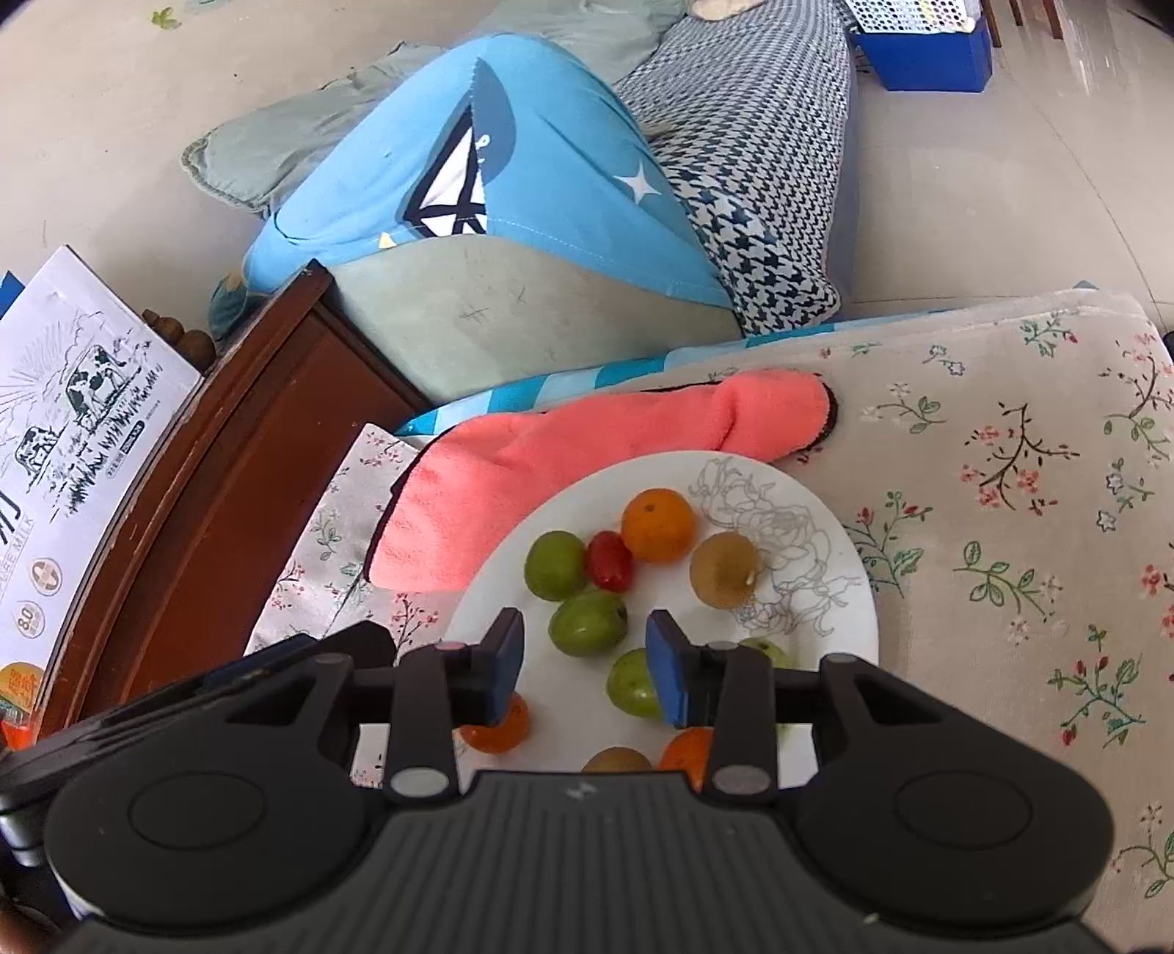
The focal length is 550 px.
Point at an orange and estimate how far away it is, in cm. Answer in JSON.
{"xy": [658, 528], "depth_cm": 22.5}
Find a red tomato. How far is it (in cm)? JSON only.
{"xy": [609, 561], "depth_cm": 23.8}
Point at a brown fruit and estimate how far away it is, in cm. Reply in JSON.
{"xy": [723, 568], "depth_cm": 20.0}
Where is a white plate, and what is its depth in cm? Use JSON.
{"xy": [813, 604], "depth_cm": 18.5}
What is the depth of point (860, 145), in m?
0.980
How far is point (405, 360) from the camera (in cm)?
49.2
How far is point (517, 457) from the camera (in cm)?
32.3
